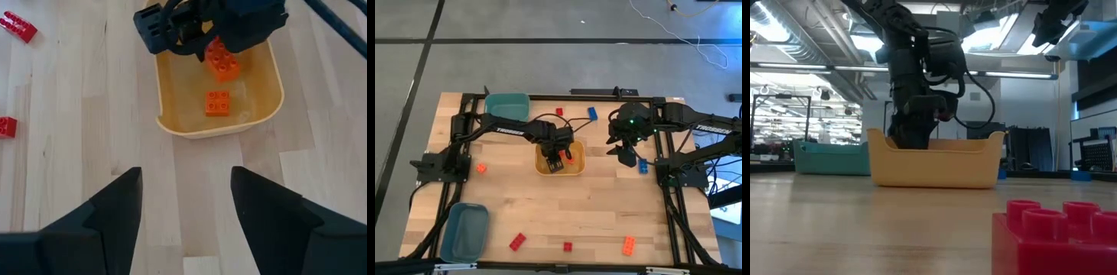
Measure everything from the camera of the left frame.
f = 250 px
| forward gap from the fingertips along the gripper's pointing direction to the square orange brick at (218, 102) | 24.3 cm. |
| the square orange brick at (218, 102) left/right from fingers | Right by 5.9 cm. |
